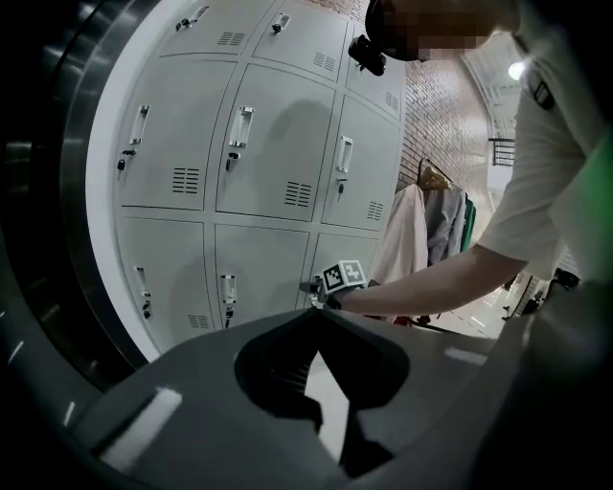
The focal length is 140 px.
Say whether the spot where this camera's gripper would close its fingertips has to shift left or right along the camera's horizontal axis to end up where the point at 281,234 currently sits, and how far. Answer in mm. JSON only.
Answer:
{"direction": "left", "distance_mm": 77}

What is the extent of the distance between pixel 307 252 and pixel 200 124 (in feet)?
1.36

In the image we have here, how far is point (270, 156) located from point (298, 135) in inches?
3.48

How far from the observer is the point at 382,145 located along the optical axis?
1.299ft

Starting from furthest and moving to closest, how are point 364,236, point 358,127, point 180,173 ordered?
point 364,236, point 358,127, point 180,173

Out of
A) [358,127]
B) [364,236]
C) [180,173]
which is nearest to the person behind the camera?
[180,173]

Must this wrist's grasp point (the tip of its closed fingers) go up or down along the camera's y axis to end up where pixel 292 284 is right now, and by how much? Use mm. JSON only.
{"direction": "down", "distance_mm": 77}

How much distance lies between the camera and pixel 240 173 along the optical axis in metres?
0.29

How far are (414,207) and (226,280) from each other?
2.960 ft

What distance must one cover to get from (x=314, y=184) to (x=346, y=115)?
0.759 ft

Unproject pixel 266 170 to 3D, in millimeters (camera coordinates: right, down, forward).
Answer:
(-95, -166, 307)

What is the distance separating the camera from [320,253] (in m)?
0.43

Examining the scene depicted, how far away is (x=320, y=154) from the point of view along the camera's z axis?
339 millimetres

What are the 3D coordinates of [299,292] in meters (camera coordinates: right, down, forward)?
(-0.028, 0.162, 0.454)

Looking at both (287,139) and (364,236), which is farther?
(364,236)

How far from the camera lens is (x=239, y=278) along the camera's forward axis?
0.36 m

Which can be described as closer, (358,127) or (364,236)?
(358,127)

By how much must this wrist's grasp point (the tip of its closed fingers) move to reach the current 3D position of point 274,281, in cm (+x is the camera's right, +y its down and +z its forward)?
(-10.5, 6.1, 29.6)

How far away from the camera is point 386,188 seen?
17.92 inches

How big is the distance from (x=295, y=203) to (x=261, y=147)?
0.15 metres

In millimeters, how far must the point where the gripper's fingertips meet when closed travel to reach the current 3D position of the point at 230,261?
304

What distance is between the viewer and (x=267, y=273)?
388 millimetres

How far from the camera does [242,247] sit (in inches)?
13.32

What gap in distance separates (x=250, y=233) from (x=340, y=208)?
25.9 cm

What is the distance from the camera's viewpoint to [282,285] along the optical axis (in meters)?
0.42

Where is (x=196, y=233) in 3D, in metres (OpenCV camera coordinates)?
(-0.256, -0.022, 0.286)

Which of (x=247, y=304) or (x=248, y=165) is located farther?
(x=247, y=304)
